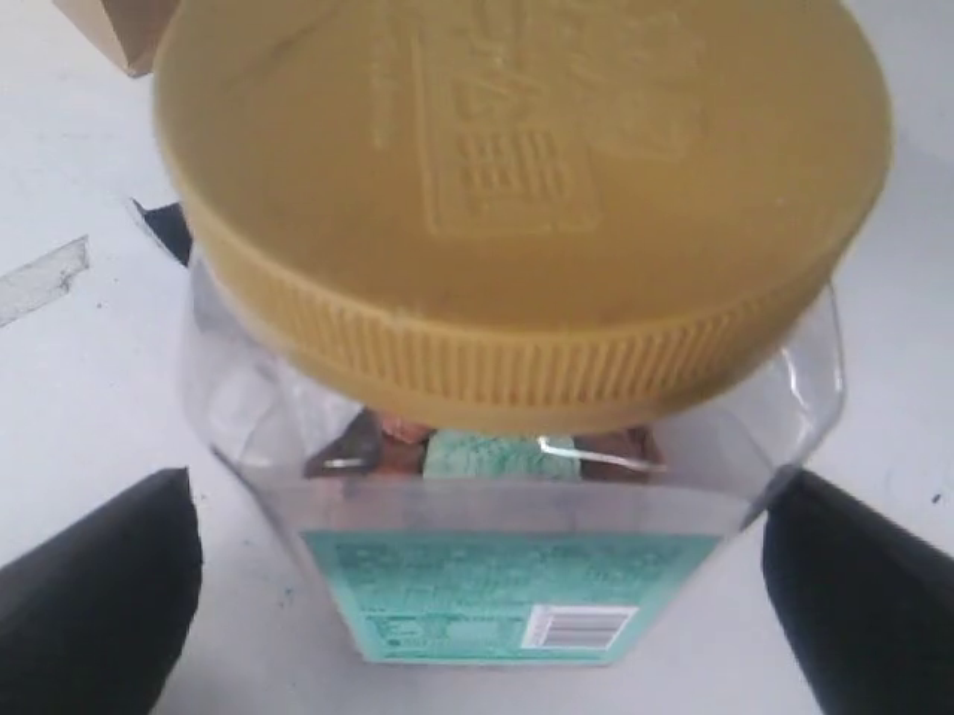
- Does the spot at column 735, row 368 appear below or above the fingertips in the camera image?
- above
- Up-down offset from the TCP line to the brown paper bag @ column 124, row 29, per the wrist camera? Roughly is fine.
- 78 mm up
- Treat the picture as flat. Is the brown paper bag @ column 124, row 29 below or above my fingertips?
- above
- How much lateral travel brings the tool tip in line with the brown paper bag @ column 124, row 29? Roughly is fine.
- 133 mm to the left
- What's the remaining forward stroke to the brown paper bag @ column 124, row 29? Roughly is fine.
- 199 mm
